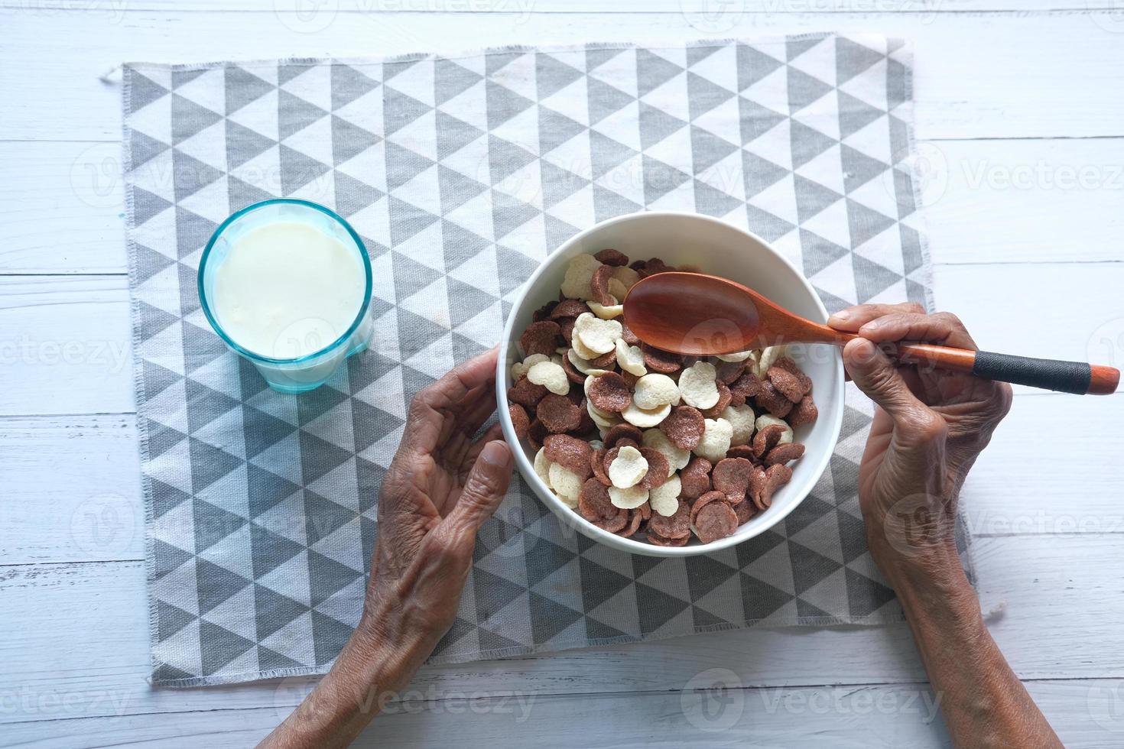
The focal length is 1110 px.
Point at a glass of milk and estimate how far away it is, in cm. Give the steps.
Position in the image: (289, 291)
Edge pixels: (251, 205), (327, 378)
Size in pixels = √((327 - 251)² + (378 - 205)²) = 189 px
Real size ≈ 9.3 cm
Depth = focal length × real size / size in pixels = 1110 × 9.3 / 189 = 54.6 cm
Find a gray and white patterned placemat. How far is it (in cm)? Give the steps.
Position in the image: (451, 298)
Edge pixels: (147, 466), (906, 135)
Size in pixels = √((906 - 147)² + (466 - 135)²) = 828 px
Real size ≈ 45.4 cm
Depth = focal length × real size / size in pixels = 1110 × 45.4 / 828 = 60.9 cm
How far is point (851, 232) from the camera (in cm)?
62.0
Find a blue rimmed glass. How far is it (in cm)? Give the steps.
Position in the image: (320, 357)
Edge pixels: (255, 205), (323, 382)
Size in pixels = √((323 - 255)² + (382 - 205)²) = 190 px
Real size ≈ 9.5 cm
Depth = focal length × real size / size in pixels = 1110 × 9.5 / 190 = 55.5 cm
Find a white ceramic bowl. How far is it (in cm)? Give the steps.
Position in the image: (712, 260)
Edge pixels: (587, 229), (810, 488)
Size in pixels = √((810 - 587)² + (488 - 229)²) = 342 px
Real size ≈ 16.5 cm
Depth = focal length × real size / size in pixels = 1110 × 16.5 / 342 = 53.6 cm
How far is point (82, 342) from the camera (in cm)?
60.3
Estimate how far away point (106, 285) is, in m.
0.61
